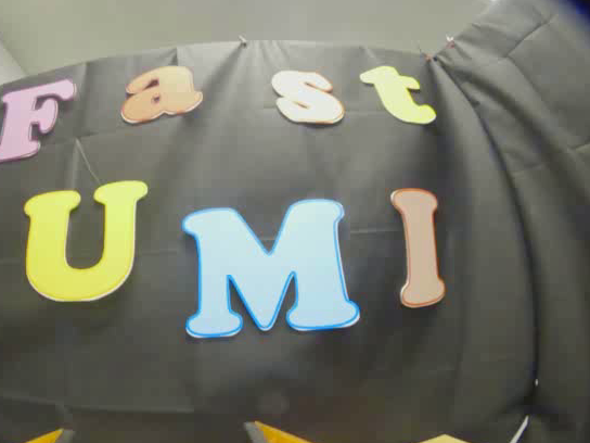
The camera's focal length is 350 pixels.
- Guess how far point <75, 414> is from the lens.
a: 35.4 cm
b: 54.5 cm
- b: 54.5 cm
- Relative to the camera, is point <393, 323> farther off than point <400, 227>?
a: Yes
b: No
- b: No
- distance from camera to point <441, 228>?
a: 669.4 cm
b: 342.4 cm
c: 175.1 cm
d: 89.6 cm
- d: 89.6 cm
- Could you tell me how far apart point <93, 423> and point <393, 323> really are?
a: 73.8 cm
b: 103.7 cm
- a: 73.8 cm
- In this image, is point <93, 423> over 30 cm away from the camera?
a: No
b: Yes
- b: Yes
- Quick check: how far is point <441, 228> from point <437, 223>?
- 2.0 cm
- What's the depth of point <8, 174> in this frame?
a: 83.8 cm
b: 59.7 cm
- a: 83.8 cm
